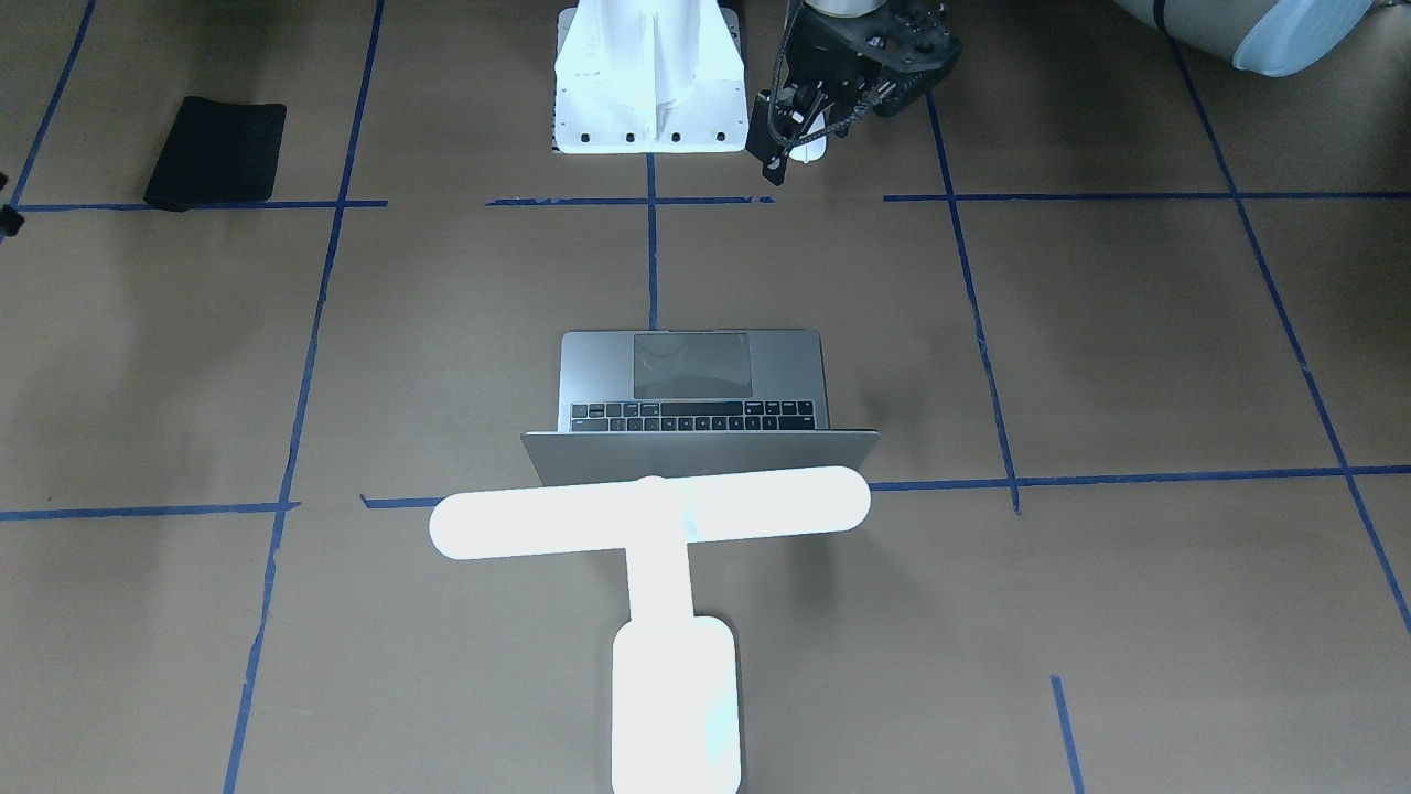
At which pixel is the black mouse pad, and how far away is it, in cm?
(214, 152), 99.6 cm
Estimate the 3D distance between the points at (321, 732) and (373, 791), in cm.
7.6
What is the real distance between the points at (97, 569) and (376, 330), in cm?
36.7
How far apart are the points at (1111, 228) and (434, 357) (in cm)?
88.4
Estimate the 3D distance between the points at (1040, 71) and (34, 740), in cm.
144.2
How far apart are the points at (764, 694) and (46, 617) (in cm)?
71.6
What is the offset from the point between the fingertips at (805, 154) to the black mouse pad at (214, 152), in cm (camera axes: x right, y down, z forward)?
-73.7, -9.4, 28.1
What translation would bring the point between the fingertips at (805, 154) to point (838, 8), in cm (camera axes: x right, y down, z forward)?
0.2, -4.8, -17.3
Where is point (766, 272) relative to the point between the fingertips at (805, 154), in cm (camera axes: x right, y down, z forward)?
-1.7, 6.8, 24.8
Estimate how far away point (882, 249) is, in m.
0.980
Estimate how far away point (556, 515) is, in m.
0.472
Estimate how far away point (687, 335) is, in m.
0.911
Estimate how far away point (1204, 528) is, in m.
0.848
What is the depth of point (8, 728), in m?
0.717
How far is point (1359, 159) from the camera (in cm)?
108.3
